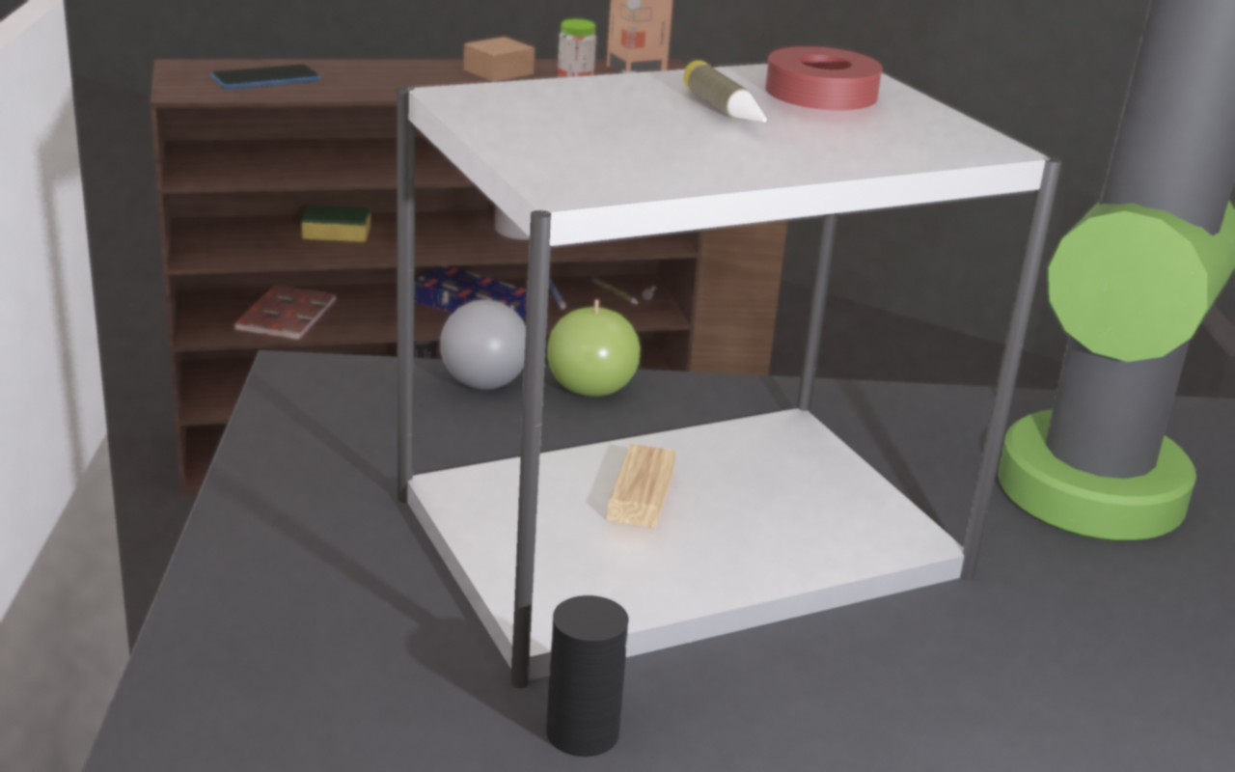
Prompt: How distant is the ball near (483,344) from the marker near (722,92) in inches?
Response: About 12.6 in

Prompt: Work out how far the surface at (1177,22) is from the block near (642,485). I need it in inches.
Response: About 16.8 in

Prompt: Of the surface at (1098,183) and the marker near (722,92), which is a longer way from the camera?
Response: The surface at (1098,183)

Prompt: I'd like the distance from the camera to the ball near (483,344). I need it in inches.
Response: About 43.8 in

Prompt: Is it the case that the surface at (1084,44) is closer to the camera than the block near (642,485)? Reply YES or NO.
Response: NO

